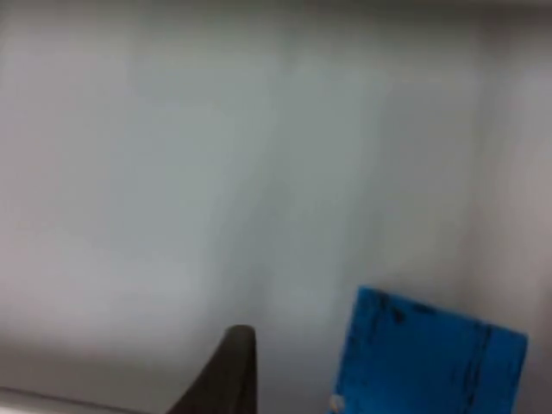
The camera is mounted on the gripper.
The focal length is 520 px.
Q: Range to the spot at <456, 162>? Answer in a sentence.
A: Seen from the camera, the spot at <456, 162> lies at a depth of 23.7 centimeters.
Q: distance from camera to the spot at <418, 206>? Answer in a sentence.
A: From the viewpoint of this photo, the spot at <418, 206> is 23.6 centimeters away.
Q: Estimate how far from the lens the spot at <547, 276> is. Answer in a sentence.
A: The spot at <547, 276> sits 22.1 centimeters from the camera.
